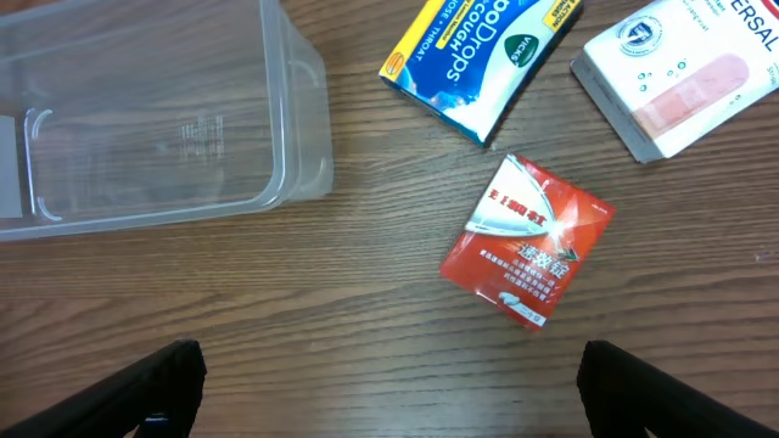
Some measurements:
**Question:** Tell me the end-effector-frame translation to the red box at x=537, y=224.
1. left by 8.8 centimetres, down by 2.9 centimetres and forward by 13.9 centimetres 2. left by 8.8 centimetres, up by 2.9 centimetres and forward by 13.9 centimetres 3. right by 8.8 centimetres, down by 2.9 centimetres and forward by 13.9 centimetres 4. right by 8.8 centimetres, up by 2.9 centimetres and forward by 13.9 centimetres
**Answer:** 3.

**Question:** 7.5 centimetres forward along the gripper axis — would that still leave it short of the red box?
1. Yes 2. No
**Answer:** 1.

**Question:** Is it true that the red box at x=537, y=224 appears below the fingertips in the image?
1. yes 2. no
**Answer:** 2.

